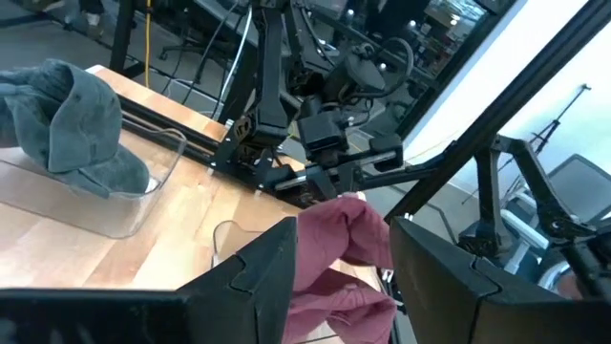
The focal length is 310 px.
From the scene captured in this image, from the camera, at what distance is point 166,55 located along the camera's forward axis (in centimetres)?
272.5

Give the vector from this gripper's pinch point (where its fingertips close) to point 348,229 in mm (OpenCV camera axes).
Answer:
(35, 41, 232)

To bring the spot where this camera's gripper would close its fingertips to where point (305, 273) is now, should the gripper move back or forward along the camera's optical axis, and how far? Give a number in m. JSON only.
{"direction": "forward", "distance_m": 0.229}

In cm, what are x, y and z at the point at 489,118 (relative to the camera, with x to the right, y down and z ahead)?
(33.1, -10.4, 56.2)

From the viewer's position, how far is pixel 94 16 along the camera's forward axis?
2.37 meters

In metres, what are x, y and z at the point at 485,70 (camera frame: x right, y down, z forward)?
(1.736, -1.027, 3.005)

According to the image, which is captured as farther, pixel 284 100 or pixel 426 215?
pixel 426 215

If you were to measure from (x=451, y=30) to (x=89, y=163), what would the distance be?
140.13 inches

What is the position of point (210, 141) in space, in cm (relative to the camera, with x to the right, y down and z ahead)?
(-21.8, -7.4, 68.7)

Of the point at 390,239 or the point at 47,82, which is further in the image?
the point at 47,82

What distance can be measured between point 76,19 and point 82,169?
111.08 inches

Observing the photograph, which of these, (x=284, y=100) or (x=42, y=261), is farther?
(x=284, y=100)

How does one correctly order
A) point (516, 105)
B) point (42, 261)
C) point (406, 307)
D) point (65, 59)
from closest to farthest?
point (406, 307)
point (42, 261)
point (516, 105)
point (65, 59)

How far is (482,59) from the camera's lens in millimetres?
2990

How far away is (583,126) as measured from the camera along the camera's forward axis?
9.229ft

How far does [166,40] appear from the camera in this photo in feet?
9.62

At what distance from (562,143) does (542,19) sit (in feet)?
3.81

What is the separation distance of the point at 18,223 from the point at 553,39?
0.82 m

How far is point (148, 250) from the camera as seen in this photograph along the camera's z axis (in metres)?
0.46

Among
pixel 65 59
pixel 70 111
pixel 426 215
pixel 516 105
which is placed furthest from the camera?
pixel 426 215

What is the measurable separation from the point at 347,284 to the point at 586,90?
3483mm

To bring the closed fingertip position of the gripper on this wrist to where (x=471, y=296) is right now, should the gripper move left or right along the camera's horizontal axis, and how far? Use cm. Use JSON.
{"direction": "right", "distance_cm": 2.0}

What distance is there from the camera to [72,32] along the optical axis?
2399mm

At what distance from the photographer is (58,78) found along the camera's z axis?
335mm

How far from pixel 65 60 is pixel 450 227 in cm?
334.9

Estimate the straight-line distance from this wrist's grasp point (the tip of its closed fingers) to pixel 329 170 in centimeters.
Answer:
32.0

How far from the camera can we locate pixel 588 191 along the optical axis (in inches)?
78.30
